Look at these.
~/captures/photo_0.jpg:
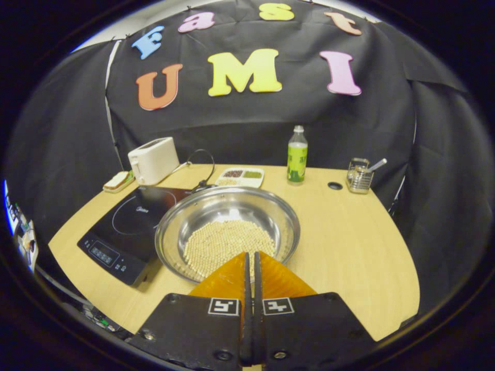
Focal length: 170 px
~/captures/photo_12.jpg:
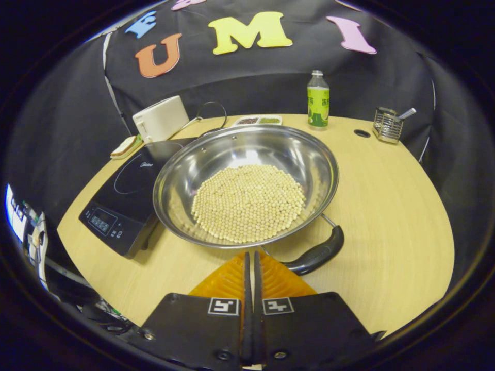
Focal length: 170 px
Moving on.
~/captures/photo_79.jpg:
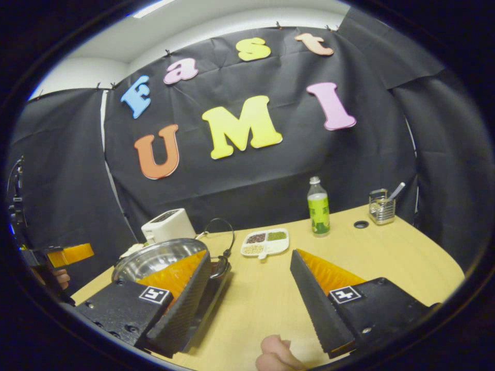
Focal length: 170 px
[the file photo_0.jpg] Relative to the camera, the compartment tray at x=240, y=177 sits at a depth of 60.4 cm.
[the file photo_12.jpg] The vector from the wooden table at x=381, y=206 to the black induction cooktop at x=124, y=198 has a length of 47.3 cm.
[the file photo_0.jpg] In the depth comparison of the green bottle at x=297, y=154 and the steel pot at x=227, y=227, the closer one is the steel pot.
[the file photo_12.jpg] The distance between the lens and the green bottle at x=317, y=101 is 37.1 cm.
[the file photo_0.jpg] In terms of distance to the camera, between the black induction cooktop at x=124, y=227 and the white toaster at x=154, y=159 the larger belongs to the white toaster.
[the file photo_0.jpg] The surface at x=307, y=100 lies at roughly 64.4 cm from the camera.
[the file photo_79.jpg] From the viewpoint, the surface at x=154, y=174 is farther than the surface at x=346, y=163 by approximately 12.3 cm.
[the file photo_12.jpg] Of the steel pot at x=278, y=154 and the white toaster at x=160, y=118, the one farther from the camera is the white toaster.
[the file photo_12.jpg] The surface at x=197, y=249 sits 22.2 cm from the camera.
